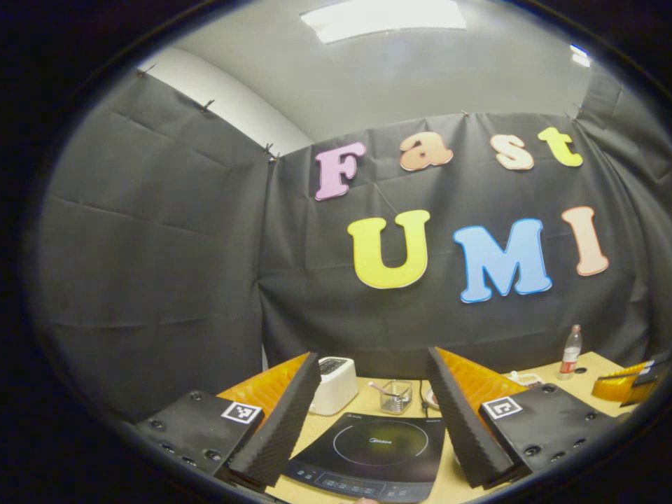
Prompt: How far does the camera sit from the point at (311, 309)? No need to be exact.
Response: 39 in

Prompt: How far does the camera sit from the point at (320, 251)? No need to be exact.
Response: 41 in

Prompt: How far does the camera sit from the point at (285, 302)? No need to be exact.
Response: 41 in

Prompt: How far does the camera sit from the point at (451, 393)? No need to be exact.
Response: 3 in

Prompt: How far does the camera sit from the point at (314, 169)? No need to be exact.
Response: 48 in

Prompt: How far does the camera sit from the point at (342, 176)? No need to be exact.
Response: 44 in

